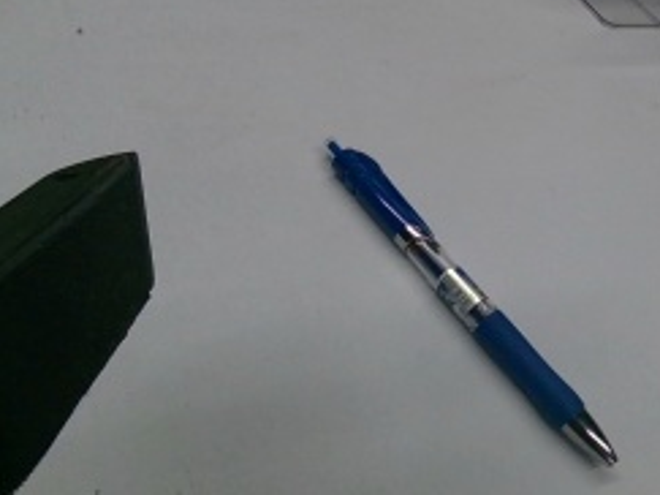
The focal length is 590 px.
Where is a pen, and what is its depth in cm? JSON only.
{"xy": [517, 360], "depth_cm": 18.5}
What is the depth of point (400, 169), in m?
0.246
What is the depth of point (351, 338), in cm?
18.9
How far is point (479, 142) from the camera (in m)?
0.267
